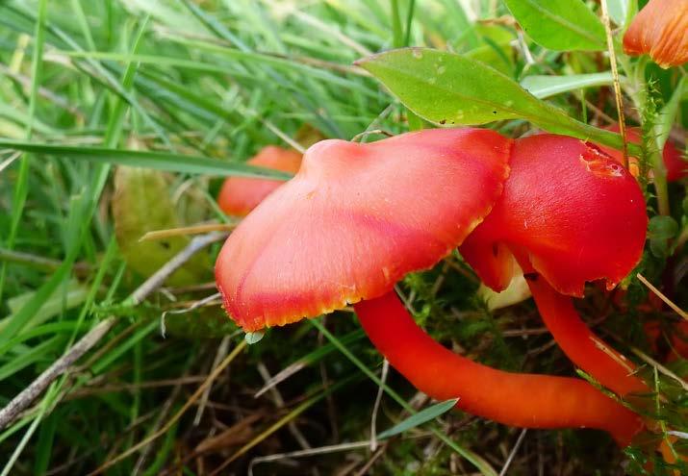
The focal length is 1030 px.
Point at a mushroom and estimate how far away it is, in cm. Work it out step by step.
Location: (383, 244)
Edge pixels: (282, 187), (628, 438)
Apparent span = √((628 - 282)² + (438 - 187)²) = 427 px
True span ≈ 5.4 cm
Depth = focal length · true span / apparent span = 1030 · 5.4 / 427 = 13.0 cm
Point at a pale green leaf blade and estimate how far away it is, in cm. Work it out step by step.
Location: (563, 83)
Edge pixels: (522, 87), (612, 78)
Apparent span = √((612 - 522)² + (87 - 78)²) = 90 px
True span ≈ 1.3 cm
Depth = focal length · true span / apparent span = 1030 · 1.3 / 90 = 14.9 cm
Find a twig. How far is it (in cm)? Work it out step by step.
Location: (188, 231)
Edge pixels: (139, 238), (237, 224)
Apparent span = √((237 - 139)² + (238 - 224)²) = 99 px
True span ≈ 1.8 cm
Depth = focal length · true span / apparent span = 1030 · 1.8 / 99 = 18.7 cm
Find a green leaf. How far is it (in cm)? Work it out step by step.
Location: (471, 94)
Edge pixels: (357, 62), (638, 148)
Apparent span = √((638 - 357)² + (148 - 62)²) = 294 px
True span ≈ 3.9 cm
Depth = focal length · true span / apparent span = 1030 · 3.9 / 294 = 13.7 cm
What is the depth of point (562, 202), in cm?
12.9
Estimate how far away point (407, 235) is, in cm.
12.4
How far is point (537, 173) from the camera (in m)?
0.131
